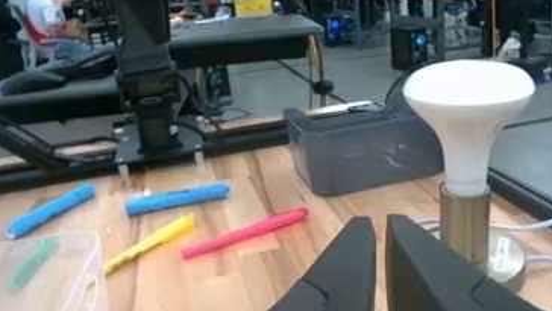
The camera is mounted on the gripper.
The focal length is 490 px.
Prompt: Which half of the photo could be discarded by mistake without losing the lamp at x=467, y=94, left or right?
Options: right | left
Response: left

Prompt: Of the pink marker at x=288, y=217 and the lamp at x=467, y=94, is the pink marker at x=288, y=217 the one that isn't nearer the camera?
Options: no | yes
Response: yes

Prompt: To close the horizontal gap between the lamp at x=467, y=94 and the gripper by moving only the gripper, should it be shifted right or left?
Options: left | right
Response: right

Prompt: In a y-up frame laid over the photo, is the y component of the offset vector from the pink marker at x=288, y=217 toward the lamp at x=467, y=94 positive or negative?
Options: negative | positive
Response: positive

